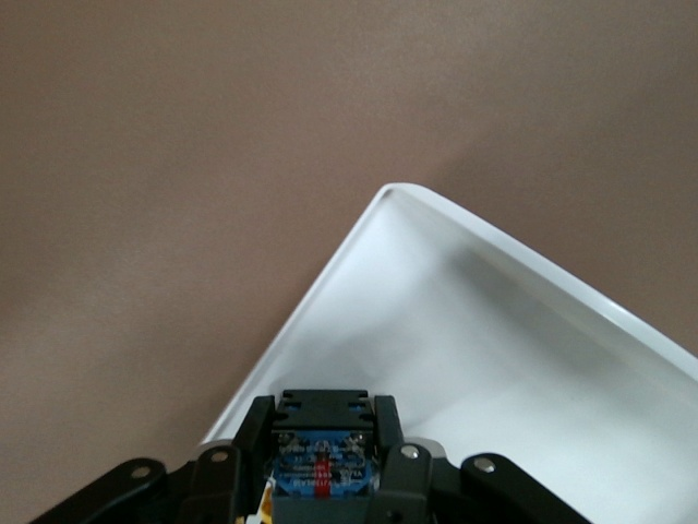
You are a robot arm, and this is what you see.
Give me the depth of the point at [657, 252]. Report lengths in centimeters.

24.0

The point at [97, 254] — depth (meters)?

0.223

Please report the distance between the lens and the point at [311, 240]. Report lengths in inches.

9.0

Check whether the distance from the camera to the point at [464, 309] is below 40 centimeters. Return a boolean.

true

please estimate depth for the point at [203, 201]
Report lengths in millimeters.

222

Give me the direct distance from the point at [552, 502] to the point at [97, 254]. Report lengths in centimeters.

22.9

